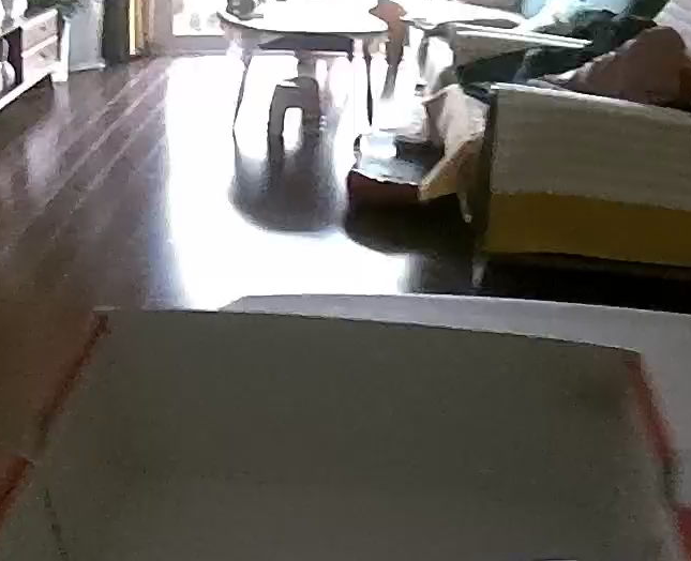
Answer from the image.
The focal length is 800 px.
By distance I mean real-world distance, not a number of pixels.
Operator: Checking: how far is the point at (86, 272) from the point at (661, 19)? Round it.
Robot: 1.9 m.
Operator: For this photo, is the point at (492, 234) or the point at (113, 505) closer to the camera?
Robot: The point at (113, 505).
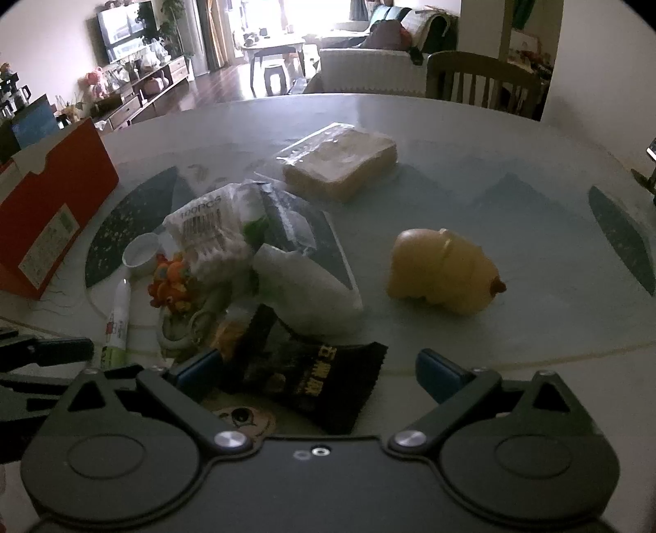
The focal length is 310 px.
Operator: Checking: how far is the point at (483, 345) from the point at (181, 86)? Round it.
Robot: 4.5 m.
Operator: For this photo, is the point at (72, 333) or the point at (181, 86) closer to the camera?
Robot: The point at (72, 333).
